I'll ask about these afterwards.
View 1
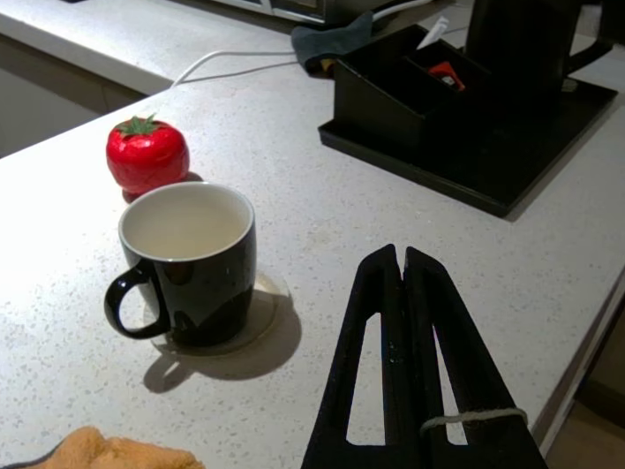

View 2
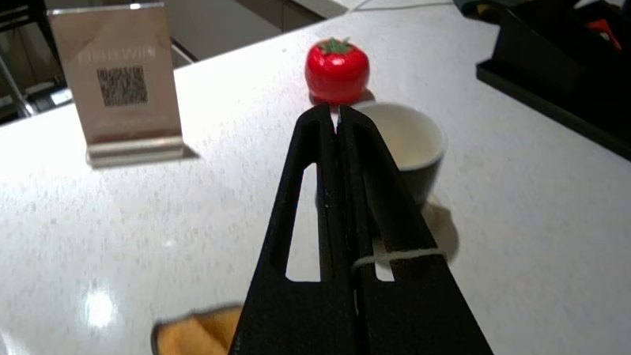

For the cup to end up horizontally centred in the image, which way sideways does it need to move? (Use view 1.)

Right.

